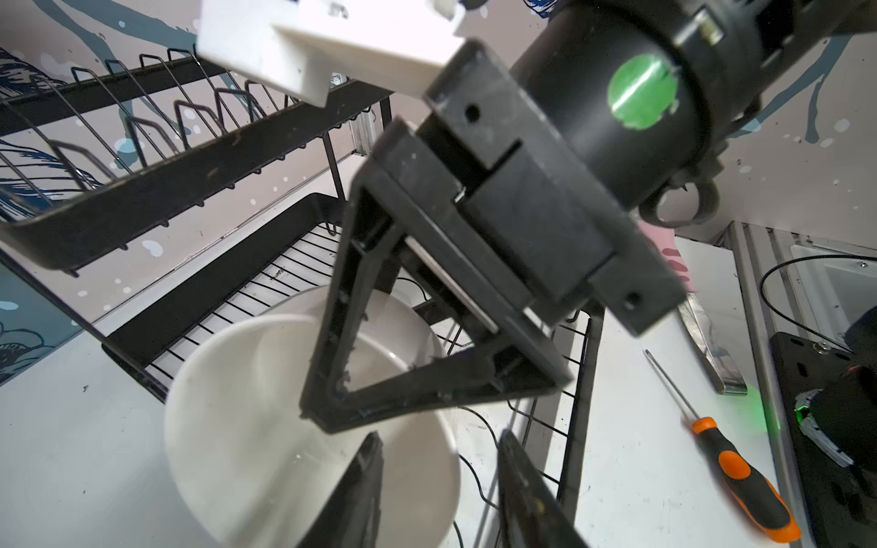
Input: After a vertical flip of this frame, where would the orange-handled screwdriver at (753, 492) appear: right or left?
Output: right
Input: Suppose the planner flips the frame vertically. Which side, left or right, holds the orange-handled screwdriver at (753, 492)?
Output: right
